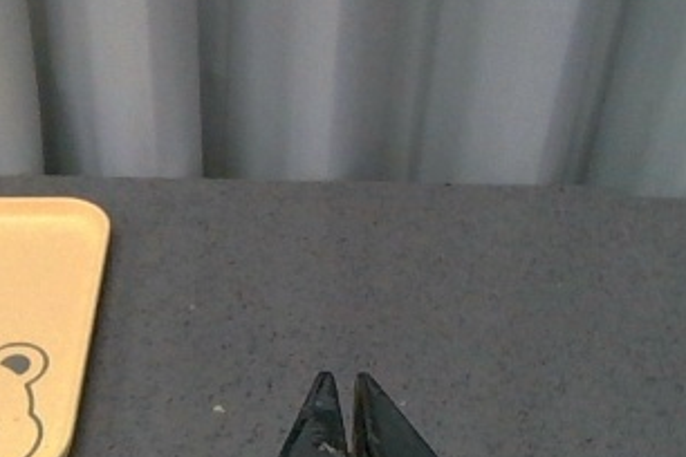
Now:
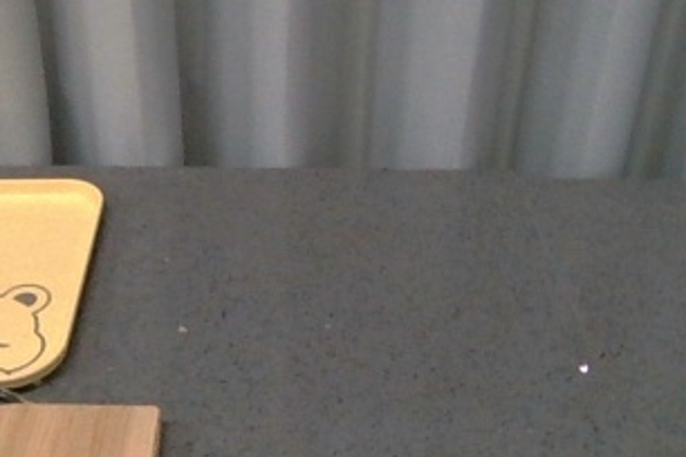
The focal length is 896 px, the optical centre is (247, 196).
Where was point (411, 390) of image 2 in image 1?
out of view
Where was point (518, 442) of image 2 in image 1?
out of view
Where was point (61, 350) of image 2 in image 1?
[65, 442]
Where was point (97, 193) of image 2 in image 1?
[102, 217]
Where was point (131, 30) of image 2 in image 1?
[143, 15]
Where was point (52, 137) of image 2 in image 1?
[45, 142]
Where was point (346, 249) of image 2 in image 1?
[412, 293]
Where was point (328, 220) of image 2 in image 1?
[385, 253]
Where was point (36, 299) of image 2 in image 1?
[30, 364]
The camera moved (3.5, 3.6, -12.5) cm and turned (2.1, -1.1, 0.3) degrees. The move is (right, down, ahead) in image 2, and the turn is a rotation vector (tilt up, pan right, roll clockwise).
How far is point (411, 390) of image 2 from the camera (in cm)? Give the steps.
Same point in image 1: out of view, so can't triangulate
Depth ≈ 50.3 cm
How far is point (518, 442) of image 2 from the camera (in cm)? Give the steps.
Same point in image 1: out of view, so can't triangulate
Depth ≈ 47.0 cm
